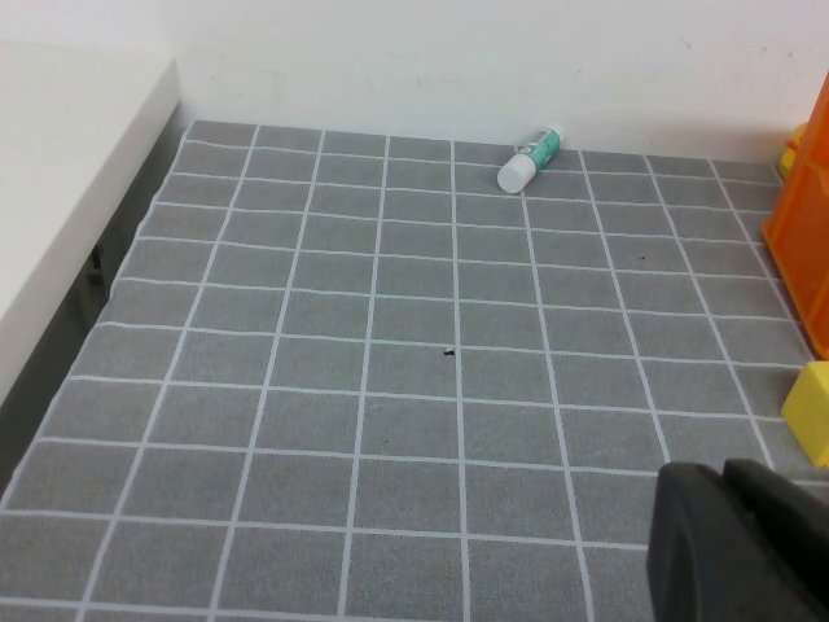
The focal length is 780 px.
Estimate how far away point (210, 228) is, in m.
0.459
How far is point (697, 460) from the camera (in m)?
0.359
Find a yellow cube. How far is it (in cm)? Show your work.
Position in the image: (807, 402)
Opposite edges: (805, 366), (805, 454)
Apparent span = 454 - 366 = 88 px
Physical span ≈ 4.1 cm
Depth = focal length * physical span / apparent span = 780 * 4.1 / 88 = 36.3 cm
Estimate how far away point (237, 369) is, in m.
0.375
